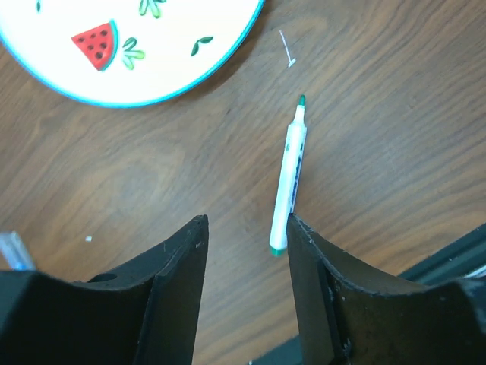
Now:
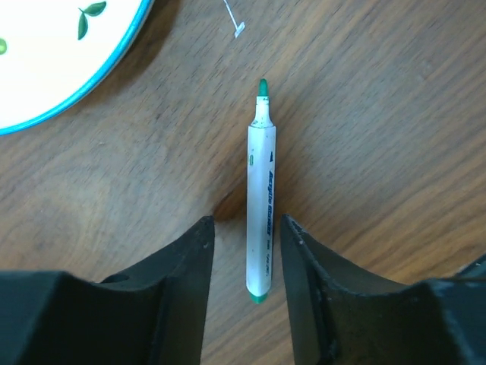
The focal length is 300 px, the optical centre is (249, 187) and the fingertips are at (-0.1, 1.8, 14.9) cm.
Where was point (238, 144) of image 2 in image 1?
[280, 137]
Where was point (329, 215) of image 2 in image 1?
[336, 197]
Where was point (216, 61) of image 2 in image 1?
[273, 80]
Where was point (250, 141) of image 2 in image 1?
[289, 134]
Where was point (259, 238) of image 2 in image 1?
[285, 204]
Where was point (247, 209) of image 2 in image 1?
[279, 182]
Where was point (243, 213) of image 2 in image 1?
[276, 185]
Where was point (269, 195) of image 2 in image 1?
[296, 174]
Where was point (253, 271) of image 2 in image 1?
[277, 229]
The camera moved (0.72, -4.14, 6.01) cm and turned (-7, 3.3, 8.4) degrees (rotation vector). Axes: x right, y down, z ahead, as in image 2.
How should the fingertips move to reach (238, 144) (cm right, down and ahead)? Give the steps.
In image 1: (280, 137)
Lens distortion: small
Corrected for the turn = (280, 137) rotated by (7, -3.3, -8.4) degrees = (253, 96)
Parallax in y = 96 − 144 = -48 px
Pixels from centre = 96 − 187 = -91 px
Depth = (focal length × move down − pixels from centre × move ahead) / parallax = (300 × (-4.14) − (-91) × 6.01) / (-48) = (-1242 − (-546.91)) / (-48) = -695.09 / (-48) = 14.5 cm
Right of the camera = (x − centre x) × depth / focal length = (238 − 249) × 14.5 / 300 = -0.5 cm
Down from the camera = (y − centre y) × depth / focal length = (144 − 187) × 14.5 / 300 = -2.1 cm
From the fingertips = (right, down, depth) − fingertips = (-0.5, -2.1, 14.5) − (-0.1, 1.8, 14.9) = (-0.4, -3.9, -0.4) cm
Is that point where the fingertips would close? no
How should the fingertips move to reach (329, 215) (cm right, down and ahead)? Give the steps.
In image 1: (336, 197)
Lens distortion: small
Corrected for the turn = (336, 197) rotated by (7, -3.3, -8.4) degrees = (316, 149)
Parallax in y = 149 − 215 = -66 px
Pixels from centre = 149 − 187 = -38 px
Depth = (focal length × move down − pixels from centre × move ahead) / parallax = (300 × (-4.14) − (-38) × 6.01) / (-66) = (-1242 − (-228.38)) / (-66) = -1013.62 / (-66) = 15.4 cm
Right of the camera = (x − centre x) × depth / focal length = (329 − 249) × 15.4 / 300 = 4.1 cm
Down from the camera = (y − centre y) × depth / focal length = (215 − 187) × 15.4 / 300 = 1.4 cm
From the fingertips = (right, down, depth) − fingertips = (4.1, 1.4, 15.4) − (-0.1, 1.8, 14.9) = (4.2, -0.4, 0.5) cm
Is that point where the fingertips would close? maybe
